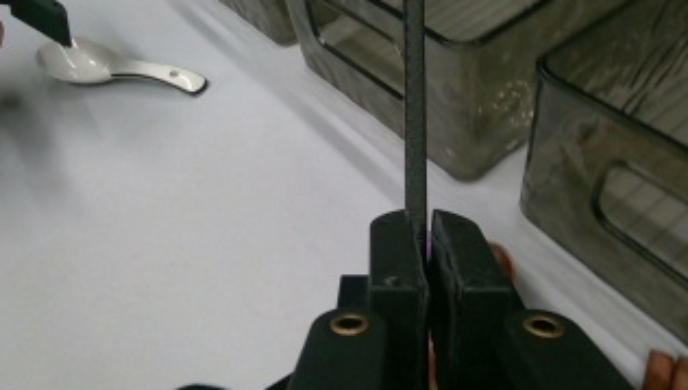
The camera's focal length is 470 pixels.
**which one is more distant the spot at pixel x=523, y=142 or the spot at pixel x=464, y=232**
the spot at pixel x=523, y=142

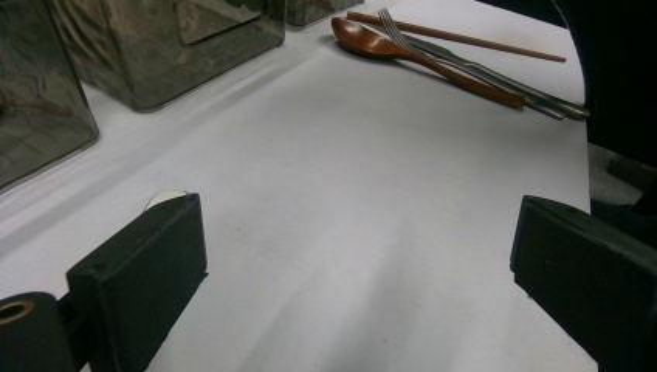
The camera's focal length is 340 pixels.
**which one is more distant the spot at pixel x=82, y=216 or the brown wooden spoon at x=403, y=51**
the brown wooden spoon at x=403, y=51

